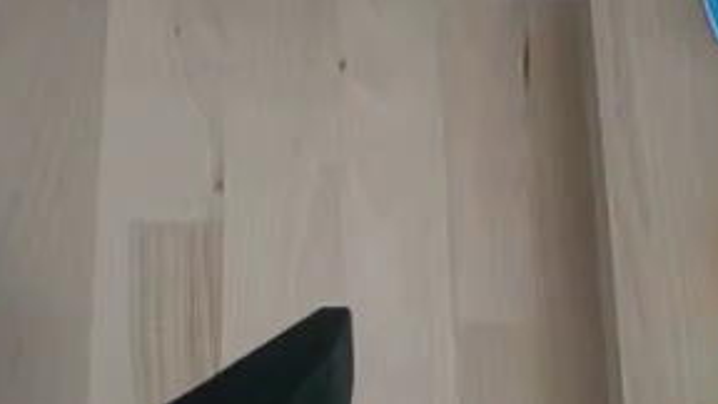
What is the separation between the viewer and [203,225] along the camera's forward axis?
331mm

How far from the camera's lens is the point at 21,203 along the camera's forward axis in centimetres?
32.1

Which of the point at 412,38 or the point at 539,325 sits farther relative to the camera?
the point at 412,38

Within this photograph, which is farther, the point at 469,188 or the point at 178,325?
the point at 469,188

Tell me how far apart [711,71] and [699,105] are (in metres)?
0.020

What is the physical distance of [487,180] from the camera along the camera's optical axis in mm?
358

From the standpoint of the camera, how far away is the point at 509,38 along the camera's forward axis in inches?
14.98

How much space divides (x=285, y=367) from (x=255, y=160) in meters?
0.263

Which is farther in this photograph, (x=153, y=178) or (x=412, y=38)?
(x=412, y=38)

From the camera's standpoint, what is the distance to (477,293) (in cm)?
34.3

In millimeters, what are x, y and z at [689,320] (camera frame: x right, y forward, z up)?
(132, 308, -47)

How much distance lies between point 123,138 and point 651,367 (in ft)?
0.742

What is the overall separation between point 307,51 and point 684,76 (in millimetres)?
165

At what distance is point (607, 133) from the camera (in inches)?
12.76

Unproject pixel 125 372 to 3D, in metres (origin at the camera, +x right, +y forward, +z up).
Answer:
(-0.085, 0.311, -0.063)

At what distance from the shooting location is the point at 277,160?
0.343 metres

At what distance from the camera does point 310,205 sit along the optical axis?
0.341m

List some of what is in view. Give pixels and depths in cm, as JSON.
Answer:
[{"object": "shelf", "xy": [614, 258], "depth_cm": 30.9}]
